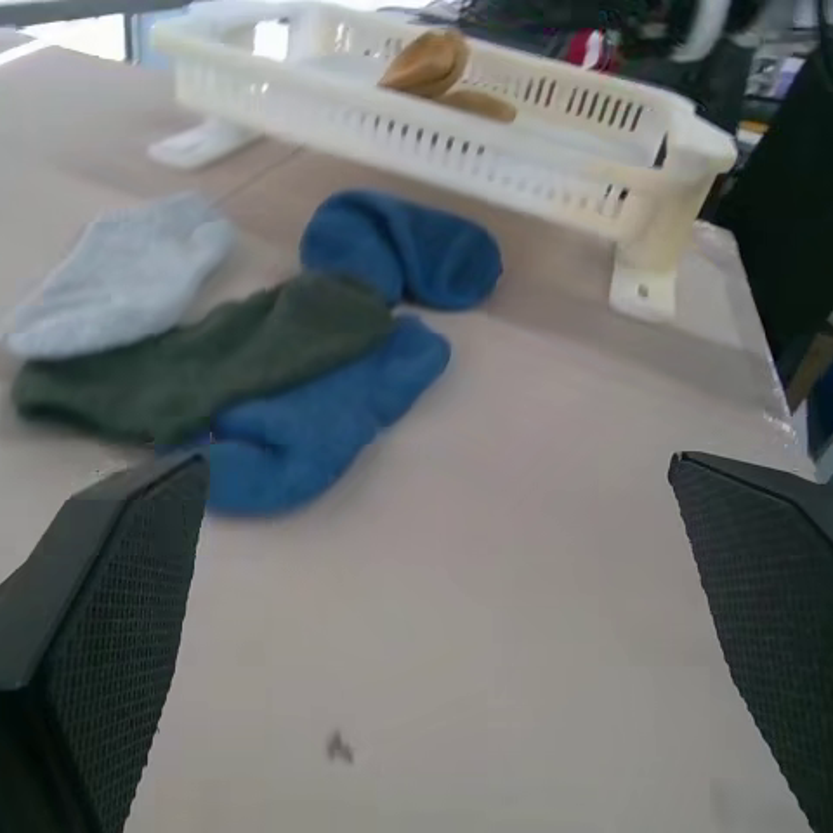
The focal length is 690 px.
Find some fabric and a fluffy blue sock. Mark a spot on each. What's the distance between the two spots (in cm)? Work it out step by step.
Fabric: pixel (151, 391), depth ≈ 27.9 cm
Fluffy blue sock: pixel (282, 450), depth ≈ 26.5 cm
Gap in the image plane ≈ 6.0 cm
Depth gap = 27.9 - 26.5 = 1.4 cm
Distance = √(gap in the image plane² + depth gap²) = √(6.0² + 1.4²) = 6.2 cm
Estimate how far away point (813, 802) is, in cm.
6.9
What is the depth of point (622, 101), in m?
0.562
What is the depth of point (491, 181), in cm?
39.2
